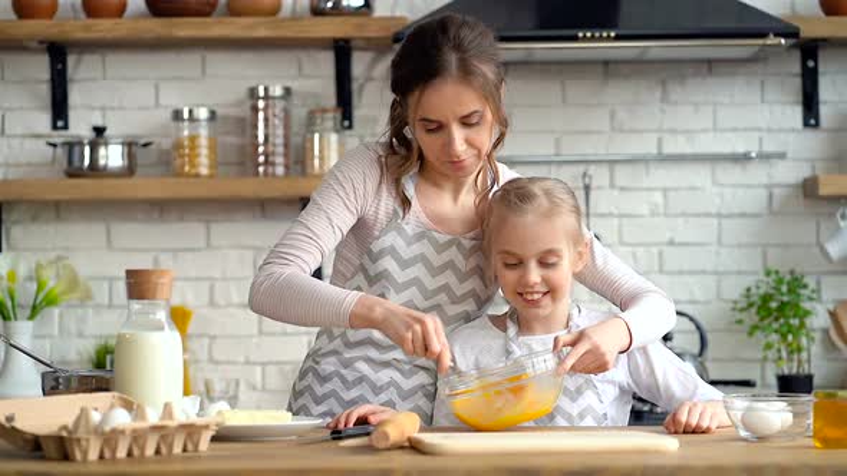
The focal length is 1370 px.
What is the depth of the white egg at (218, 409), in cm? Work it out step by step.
Edges: (201, 414), (229, 403)
True size ~ 3.8 cm
Size in pixels = sqrt((229 - 201)**2 + (414 - 403)**2) = 30 px
Depth = focal length * true size / size in pixels = 1370 * 3.8 / 30 = 173.5 cm
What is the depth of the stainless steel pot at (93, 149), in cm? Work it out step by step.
Edges: (45, 143), (154, 143)
True size ~ 31.8 cm
Size in pixels = 154 - 45 = 109 px
Depth = focal length * true size / size in pixels = 1370 * 31.8 / 109 = 399.7 cm
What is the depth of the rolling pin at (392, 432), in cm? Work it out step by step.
Edges: (369, 435), (421, 426)
True size ~ 6.4 cm
Size in pixels = sqrt((421 - 369)**2 + (435 - 426)**2) = 53 px
Depth = focal length * true size / size in pixels = 1370 * 6.4 / 53 = 165.4 cm
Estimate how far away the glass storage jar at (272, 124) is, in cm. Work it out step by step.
Edges: (269, 84), (269, 176)
True size ~ 27.3 cm
Size in pixels = 176 - 84 = 92 px
Depth = focal length * true size / size in pixels = 1370 * 27.3 / 92 = 406.5 cm
